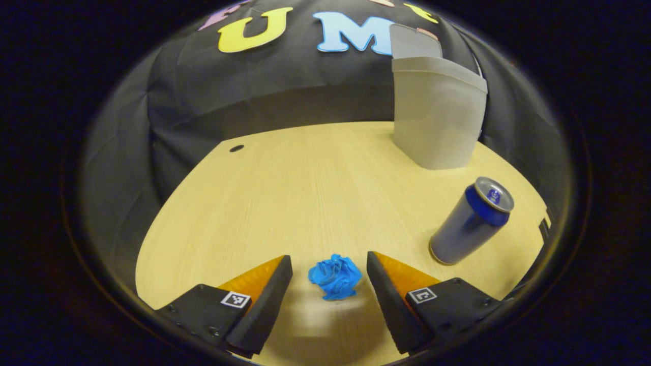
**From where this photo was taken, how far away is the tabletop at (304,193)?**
28.4 cm

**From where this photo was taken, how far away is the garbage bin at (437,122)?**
24.5 cm

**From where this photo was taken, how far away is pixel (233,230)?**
22.0 cm

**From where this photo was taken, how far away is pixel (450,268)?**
13.8 cm

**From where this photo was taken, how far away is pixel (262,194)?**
28.8 cm

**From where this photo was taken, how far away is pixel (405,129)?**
35.9 cm

